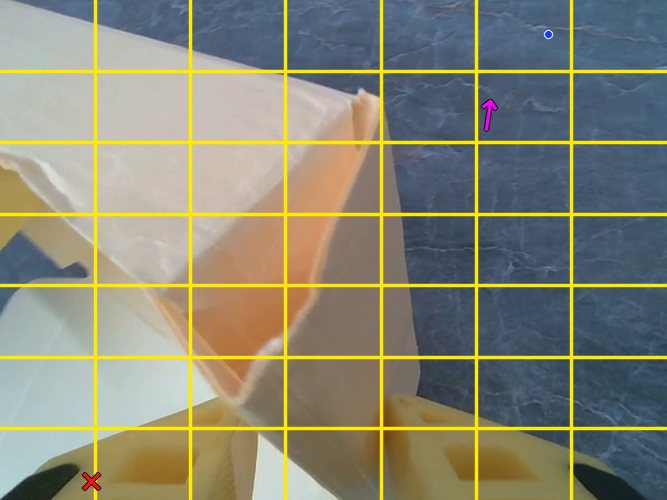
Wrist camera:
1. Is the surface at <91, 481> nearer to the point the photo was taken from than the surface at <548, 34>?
Yes
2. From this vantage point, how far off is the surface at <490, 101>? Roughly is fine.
8 inches or so.
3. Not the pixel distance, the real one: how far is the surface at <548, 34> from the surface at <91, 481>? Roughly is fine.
Roughly 9 inches.
